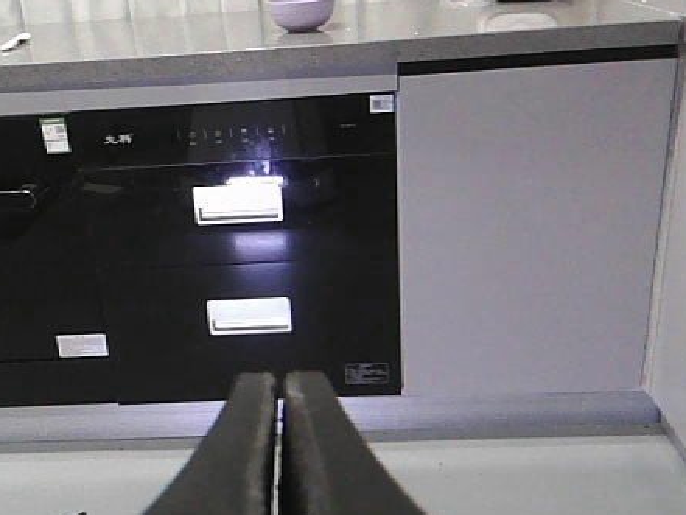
Input: Is it the point at (616,422) or the point at (683,156) that's closer to the camera?
Output: The point at (683,156)
Input: Say whether the point at (546,19) is located less than 0.7 metres from the camera that shot this.
Output: Nope
Input: What depth does the camera see the point at (427,81) at?
Output: ~1.31 metres
Input: Camera-to-point at (193,168) range?
Output: ~1.37 metres
Input: Find the distance between the point at (453,318) and the camera.
Output: ~1.49 metres
Input: distance between the point at (596,366) and the point at (427,81)?
Output: ~0.66 metres
